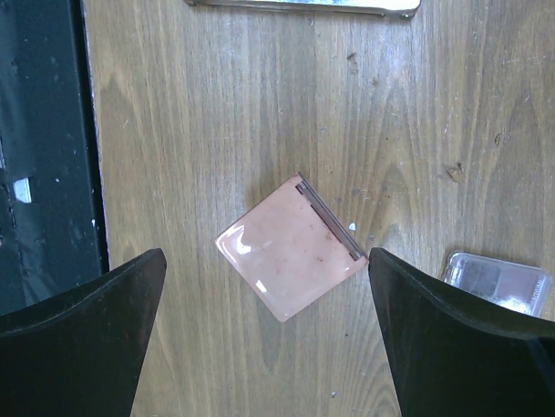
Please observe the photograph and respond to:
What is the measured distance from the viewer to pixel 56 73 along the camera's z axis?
228 millimetres

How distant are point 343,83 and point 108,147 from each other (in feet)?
0.497

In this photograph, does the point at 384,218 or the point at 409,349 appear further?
the point at 384,218

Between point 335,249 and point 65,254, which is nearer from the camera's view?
point 335,249

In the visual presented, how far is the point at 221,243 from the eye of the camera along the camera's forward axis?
0.709 ft

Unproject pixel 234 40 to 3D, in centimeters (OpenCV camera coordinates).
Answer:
(-2.5, -9.6, 20.5)

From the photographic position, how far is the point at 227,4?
19.9cm

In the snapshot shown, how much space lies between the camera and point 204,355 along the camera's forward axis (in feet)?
0.813

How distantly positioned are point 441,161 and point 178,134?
0.156m

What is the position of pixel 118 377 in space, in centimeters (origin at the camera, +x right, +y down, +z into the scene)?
(-4.8, 5.1, 10.6)

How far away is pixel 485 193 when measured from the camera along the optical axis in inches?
7.84

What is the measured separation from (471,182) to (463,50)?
0.071m

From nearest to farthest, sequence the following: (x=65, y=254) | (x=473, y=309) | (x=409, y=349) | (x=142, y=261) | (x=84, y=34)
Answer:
(x=473, y=309), (x=409, y=349), (x=142, y=261), (x=84, y=34), (x=65, y=254)

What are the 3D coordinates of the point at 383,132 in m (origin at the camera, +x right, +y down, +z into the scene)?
(0.060, -0.043, 0.202)

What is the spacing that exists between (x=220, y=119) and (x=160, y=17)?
0.226 feet

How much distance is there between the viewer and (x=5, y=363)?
64 mm

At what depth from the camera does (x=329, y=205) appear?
214mm

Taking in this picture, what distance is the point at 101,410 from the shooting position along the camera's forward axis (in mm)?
97

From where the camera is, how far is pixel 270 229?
21.0 centimetres

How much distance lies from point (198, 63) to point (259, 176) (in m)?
0.076

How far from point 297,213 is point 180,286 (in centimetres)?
9.7

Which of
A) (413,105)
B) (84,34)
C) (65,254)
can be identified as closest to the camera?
(413,105)
